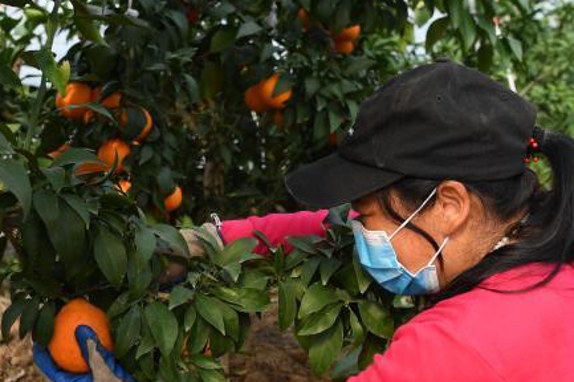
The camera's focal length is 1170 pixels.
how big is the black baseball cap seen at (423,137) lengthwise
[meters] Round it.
~0.3 meters
